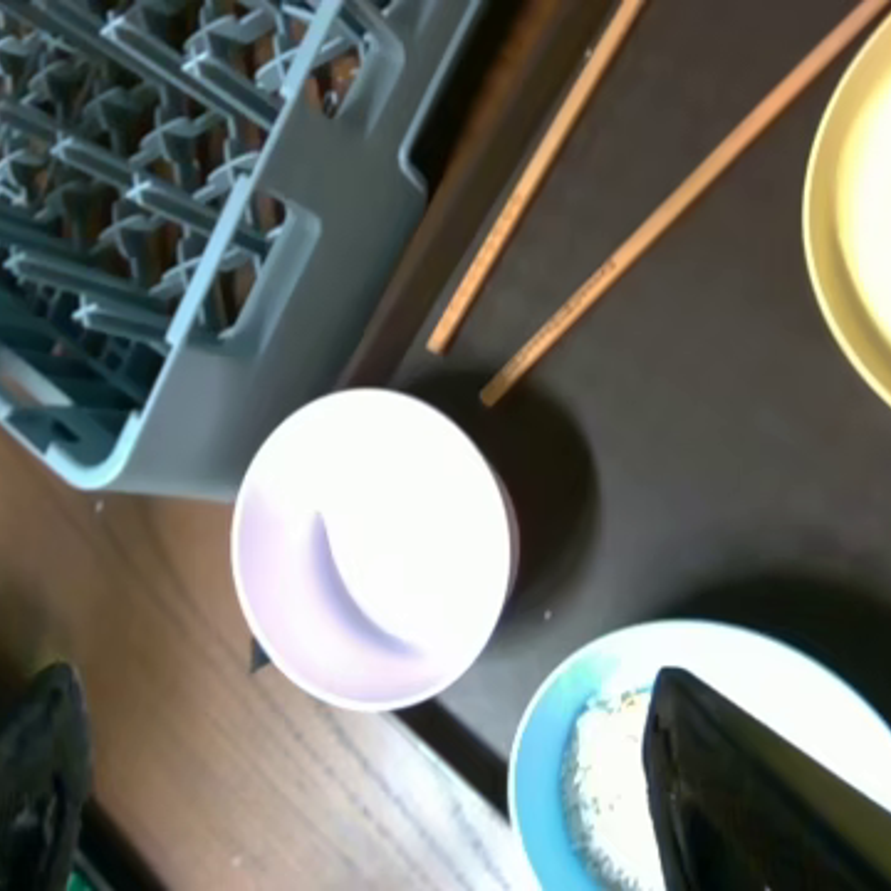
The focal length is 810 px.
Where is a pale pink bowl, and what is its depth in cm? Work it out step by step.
Pixel: (372, 518)
Edges: (302, 686), (438, 414)
Apparent size = sqrt((438 - 302)**2 + (686 - 414)**2) = 304 px
Actual size ~ 12.1 cm
Depth = focal length * actual size / apparent size = 810 * 12.1 / 304 = 32.2 cm
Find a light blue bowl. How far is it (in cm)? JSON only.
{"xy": [785, 689], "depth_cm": 24.5}
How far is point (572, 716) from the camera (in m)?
0.29
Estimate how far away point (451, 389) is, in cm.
33.9
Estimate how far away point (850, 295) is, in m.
0.27
